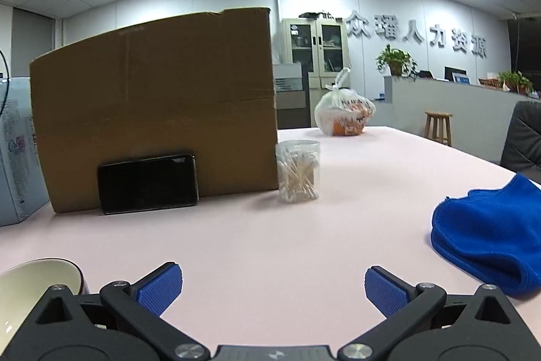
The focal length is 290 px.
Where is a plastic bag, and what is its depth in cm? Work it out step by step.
Pixel: (342, 113)
Edge pixels: (327, 92), (364, 127)
Apparent size = sqrt((364 - 327)**2 + (127 - 92)**2) = 51 px
True size ~ 16.6 cm
Depth = focal length * true size / apparent size = 290 * 16.6 / 51 = 94.4 cm
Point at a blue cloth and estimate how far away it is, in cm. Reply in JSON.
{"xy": [511, 237], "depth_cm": 22.8}
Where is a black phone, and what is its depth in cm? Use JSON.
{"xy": [159, 183], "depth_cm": 41.1}
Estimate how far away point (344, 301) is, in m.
0.21
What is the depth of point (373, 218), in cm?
34.8
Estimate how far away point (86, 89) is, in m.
0.36
